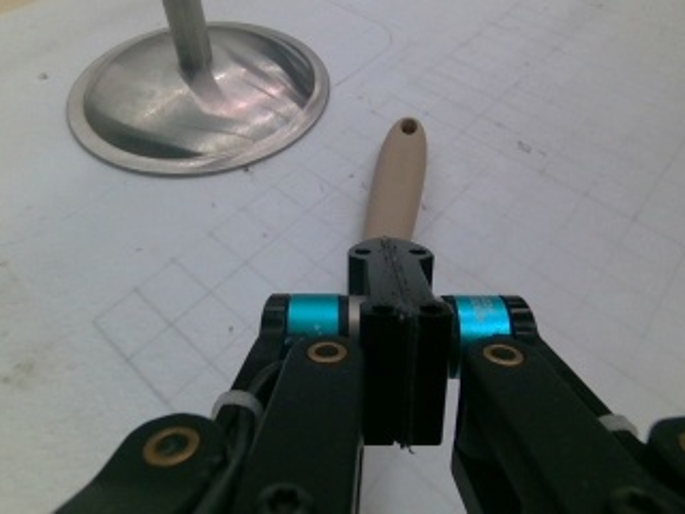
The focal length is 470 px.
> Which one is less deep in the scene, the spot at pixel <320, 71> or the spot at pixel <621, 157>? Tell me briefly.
It looks like the spot at pixel <621, 157> is nearer.
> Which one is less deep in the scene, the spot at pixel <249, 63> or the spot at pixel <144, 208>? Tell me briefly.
It looks like the spot at pixel <144, 208> is nearer.
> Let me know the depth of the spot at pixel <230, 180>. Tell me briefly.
It's about 8.9 in away.
